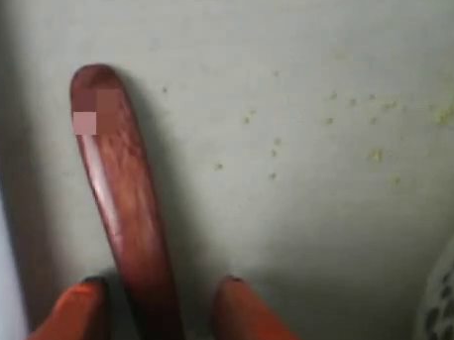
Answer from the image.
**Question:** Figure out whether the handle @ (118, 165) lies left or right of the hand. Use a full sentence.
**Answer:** Horizontally, the handle @ (118, 165) is offset from the gripper to the left.

